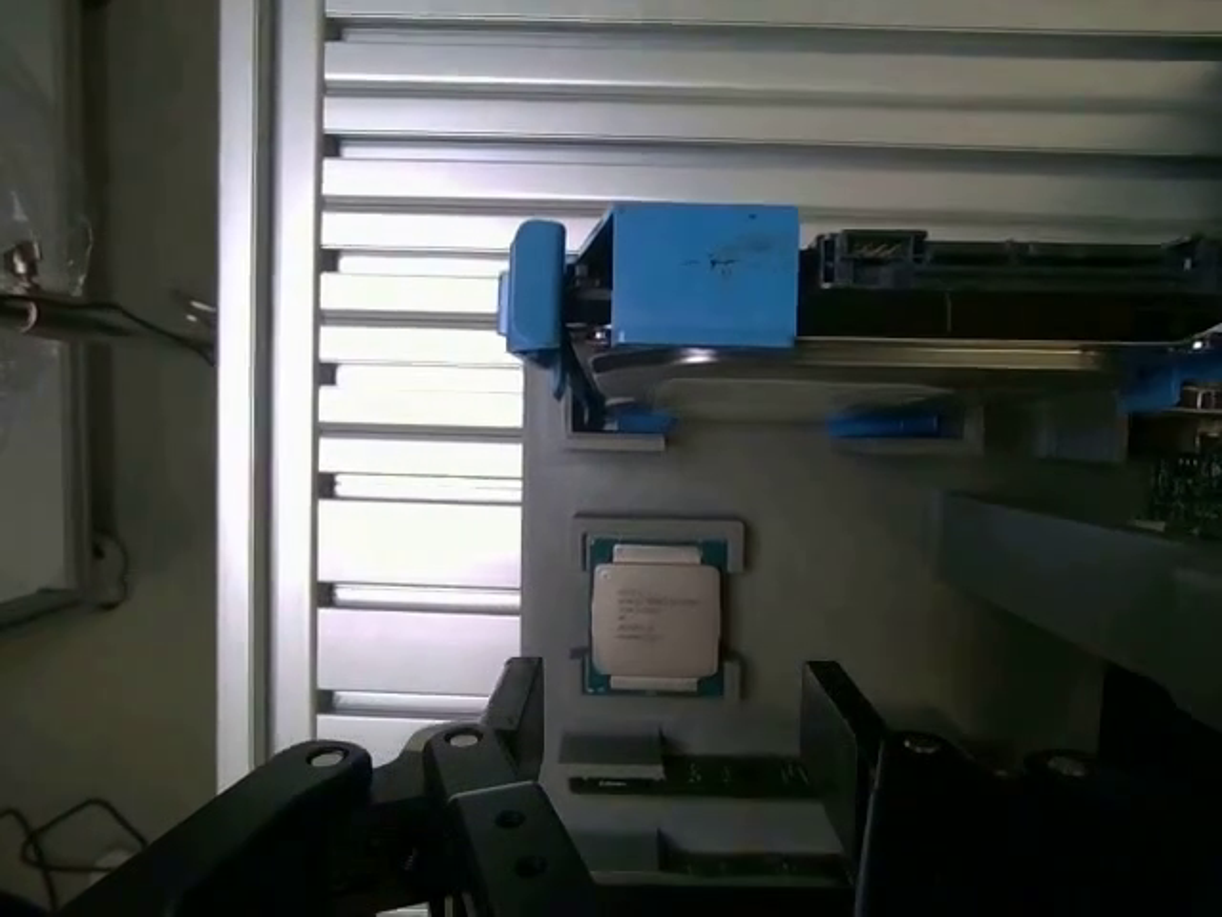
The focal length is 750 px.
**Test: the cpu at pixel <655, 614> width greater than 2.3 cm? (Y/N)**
Y

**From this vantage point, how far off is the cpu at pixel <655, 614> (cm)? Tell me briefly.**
The cpu at pixel <655, 614> lies at roughly 24.7 cm from the camera.

